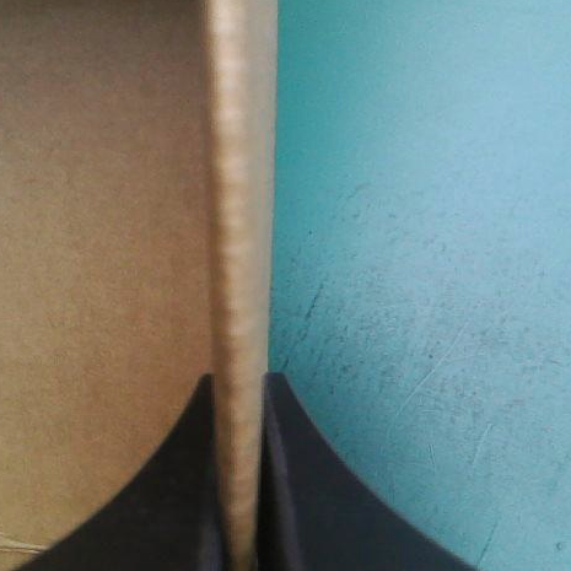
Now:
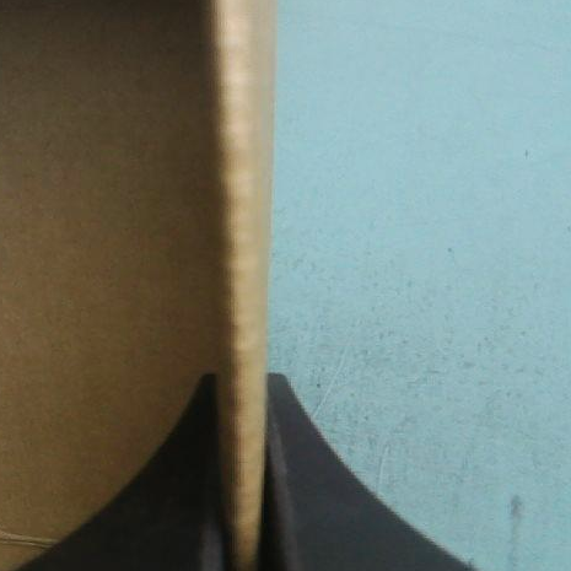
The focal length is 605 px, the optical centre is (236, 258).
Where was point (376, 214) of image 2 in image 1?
[518, 202]
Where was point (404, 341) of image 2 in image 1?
[526, 329]
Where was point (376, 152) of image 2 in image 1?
[528, 142]
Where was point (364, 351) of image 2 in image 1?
[482, 332]
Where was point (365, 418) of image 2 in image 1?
[472, 393]
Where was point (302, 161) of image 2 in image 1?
[449, 147]
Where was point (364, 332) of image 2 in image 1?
[485, 314]
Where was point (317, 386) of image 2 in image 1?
[429, 356]
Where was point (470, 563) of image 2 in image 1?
[558, 545]
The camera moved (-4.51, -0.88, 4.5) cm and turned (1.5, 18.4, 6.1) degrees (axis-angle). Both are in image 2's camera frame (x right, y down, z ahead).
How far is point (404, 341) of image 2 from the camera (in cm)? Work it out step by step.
Match in image 1: (526, 329)
Lens distortion: small
Corrected for the turn = (526, 329) rotated by (-1.5, -18.4, -6.1) degrees = (319, 319)
Disparity in x = 319 − 404 = -85 px
Pixels from centre = 319 − 236 = 83 px
Depth = (focal length × move right − pixels from centre × move ahead) / disparity = (605 × (-4.51) − 83 × 4.5) / (-85) = (-2728.55 − 373.5) / (-85) = -3102.05 / (-85) = 36.5 cm
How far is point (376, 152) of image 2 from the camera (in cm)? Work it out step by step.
Match in image 1: (528, 142)
Lens distortion: small
Corrected for the turn = (528, 142) rotated by (-1.5, -18.4, -6.1) degrees = (302, 150)
Disparity in x = 302 − 376 = -74 px
Pixels from centre = 302 − 236 = 66 px
Depth = (focal length × move right − pixels from centre × move ahead) / disparity = (605 × (-4.51) − 66 × 4.5) / (-74) = (-2728.55 − 297) / (-74) = -3025.55 / (-74) = 40.9 cm
